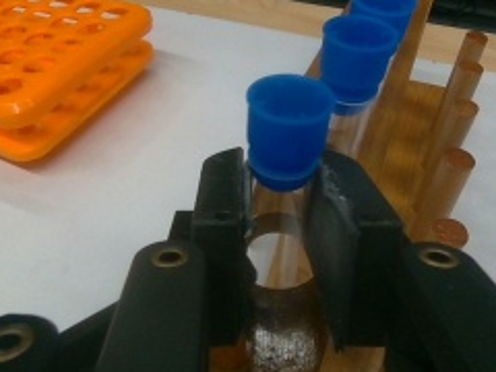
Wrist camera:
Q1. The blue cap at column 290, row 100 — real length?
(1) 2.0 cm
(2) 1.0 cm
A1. (1)

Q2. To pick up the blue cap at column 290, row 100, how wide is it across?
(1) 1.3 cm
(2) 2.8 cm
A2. (1)

